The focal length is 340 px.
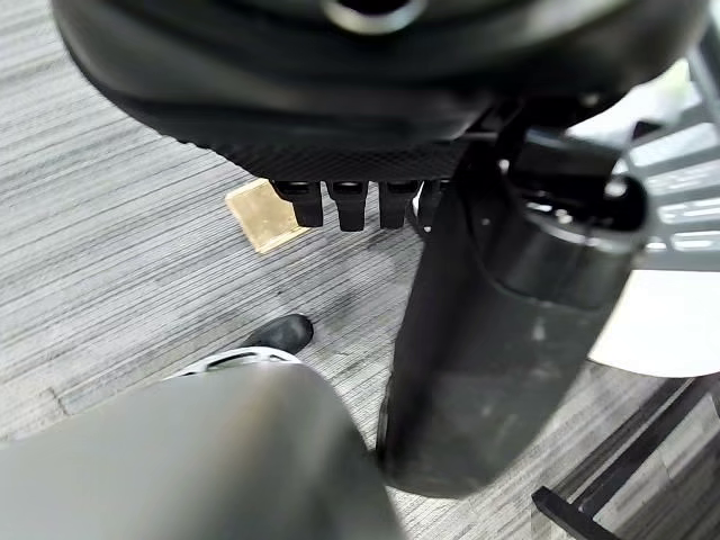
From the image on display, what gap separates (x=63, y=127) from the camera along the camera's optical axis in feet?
1.70

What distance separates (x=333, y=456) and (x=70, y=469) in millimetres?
54

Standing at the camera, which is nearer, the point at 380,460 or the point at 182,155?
the point at 380,460

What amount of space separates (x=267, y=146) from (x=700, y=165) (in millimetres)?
157

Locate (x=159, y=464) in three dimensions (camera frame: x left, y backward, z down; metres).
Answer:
(0.045, -0.072, 0.038)

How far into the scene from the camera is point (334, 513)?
7.0 cm

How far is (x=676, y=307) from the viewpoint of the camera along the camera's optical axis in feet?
1.11

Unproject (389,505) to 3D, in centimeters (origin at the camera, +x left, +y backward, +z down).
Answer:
(-0.3, -7.8, 5.1)

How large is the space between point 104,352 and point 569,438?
87.5 centimetres

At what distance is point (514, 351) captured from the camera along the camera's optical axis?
5.7 cm

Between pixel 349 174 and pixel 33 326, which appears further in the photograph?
pixel 33 326

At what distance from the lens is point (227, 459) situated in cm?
7.3

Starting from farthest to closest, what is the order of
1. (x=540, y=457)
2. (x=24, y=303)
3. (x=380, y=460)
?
1. (x=540, y=457)
2. (x=24, y=303)
3. (x=380, y=460)

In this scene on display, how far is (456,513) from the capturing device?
0.65m

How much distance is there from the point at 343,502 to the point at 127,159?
2.131 ft

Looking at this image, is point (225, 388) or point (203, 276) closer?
point (225, 388)

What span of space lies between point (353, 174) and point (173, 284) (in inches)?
22.04

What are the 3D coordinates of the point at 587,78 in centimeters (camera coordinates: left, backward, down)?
(-2.7, -4.4, -2.6)

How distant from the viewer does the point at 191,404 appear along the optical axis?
0.285 ft

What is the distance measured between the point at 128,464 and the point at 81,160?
645 mm

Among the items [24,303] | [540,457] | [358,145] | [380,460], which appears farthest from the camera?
[540,457]

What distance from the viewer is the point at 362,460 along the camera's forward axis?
8.5 cm

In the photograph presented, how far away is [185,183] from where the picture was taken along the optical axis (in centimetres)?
55.6
